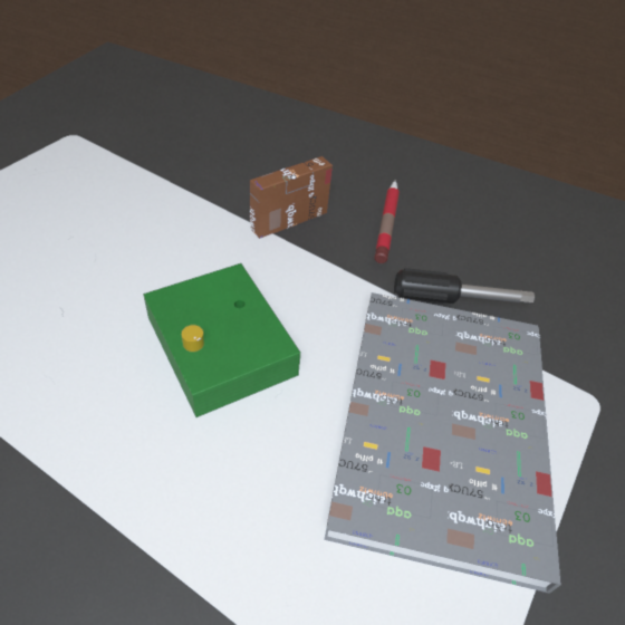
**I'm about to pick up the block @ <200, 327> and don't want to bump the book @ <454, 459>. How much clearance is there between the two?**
About 3.6 centimeters.

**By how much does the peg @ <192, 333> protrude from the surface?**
About 1.0 centimeters.

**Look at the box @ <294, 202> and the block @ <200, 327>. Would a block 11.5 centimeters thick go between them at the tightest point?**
Nope.

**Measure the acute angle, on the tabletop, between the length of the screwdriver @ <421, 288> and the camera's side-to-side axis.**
About 5 deg.

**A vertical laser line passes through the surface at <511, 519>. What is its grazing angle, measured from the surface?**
About 90 deg.

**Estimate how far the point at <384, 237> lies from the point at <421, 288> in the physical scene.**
About 6.5 centimeters.

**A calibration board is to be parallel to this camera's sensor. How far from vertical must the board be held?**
About 48 deg.

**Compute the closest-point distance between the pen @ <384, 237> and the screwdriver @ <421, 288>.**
About 2.2 centimeters.

